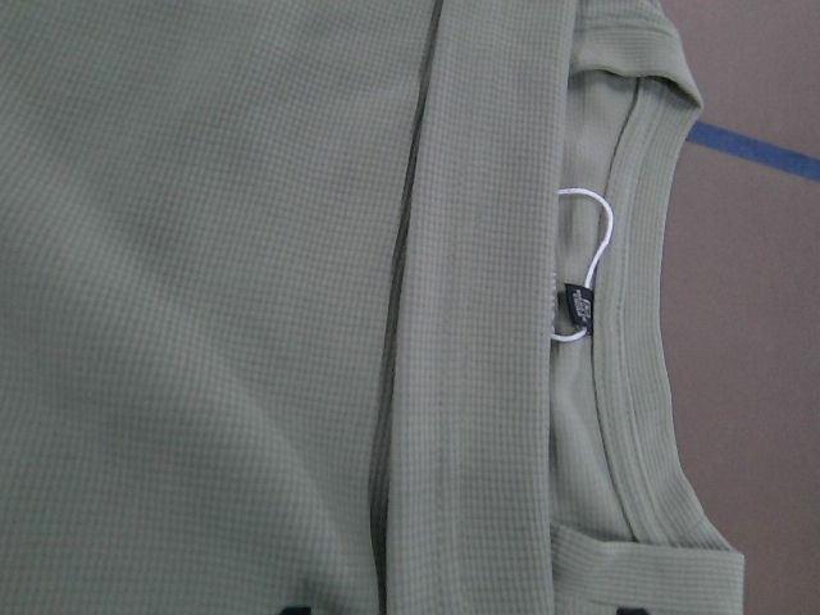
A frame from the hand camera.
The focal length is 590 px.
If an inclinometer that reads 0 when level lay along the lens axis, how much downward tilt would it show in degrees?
~72°
